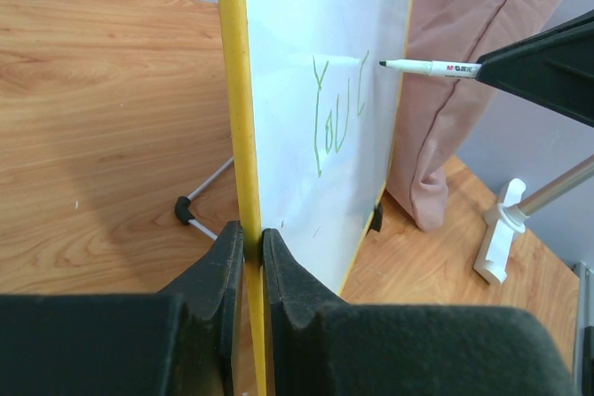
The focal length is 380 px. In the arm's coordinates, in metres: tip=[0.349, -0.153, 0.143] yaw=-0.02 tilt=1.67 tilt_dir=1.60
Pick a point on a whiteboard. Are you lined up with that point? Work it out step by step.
Whiteboard: pixel (328, 16)
Where the gripper would land if lowered straight down: (253, 234)
Gap right in the picture ≈ 0.002 m
Gap up in the picture ≈ 0.073 m
Picture right, in the arm's axes = (cos(yaw), sin(yaw)) = (cos(-0.02), sin(-0.02)) = (1.000, -0.020)
Picture up, in the arm's axes = (-sin(yaw), cos(yaw)) = (0.020, 1.000)
Move = gap right * picture right + gap up * picture up = 0.002 * (1.000, -0.020) + 0.073 * (0.020, 1.000) = (0.003, 0.073) m
Goal = tip + move = (0.349, -0.153) + (0.003, 0.073) = (0.352, -0.080) m
Distance to move = sqrt(0.003^2 + 0.073^2) = 0.073 m
Lined up (within 0.02 m)? 0.073 >= 0.02, so no
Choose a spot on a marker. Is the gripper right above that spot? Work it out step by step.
Marker: pixel (451, 69)
Where the gripper would land if lowered straight down: (253, 234)
Gap right in the picture ≈ 0.115 m
Gap up in the picture ≈ 0.144 m
Picture right, in the arm's axes = (cos(yaw), sin(yaw)) = (cos(-0.02), sin(-0.02)) = (1.000, -0.020)
Picture up, in the arm's axes = (-sin(yaw), cos(yaw)) = (0.020, 1.000)
Move = gap right * picture right + gap up * picture up = 0.115 * (1.000, -0.020) + 0.144 * (0.020, 1.000) = (0.118, 0.142) m
Goal = tip + move = (0.349, -0.153) + (0.118, 0.142) = (0.467, -0.011) m
Distance to move = sqrt(0.118^2 + 0.142^2) = 0.185 m
Lined up (within 0.02 m)? 0.185 >= 0.02, so no
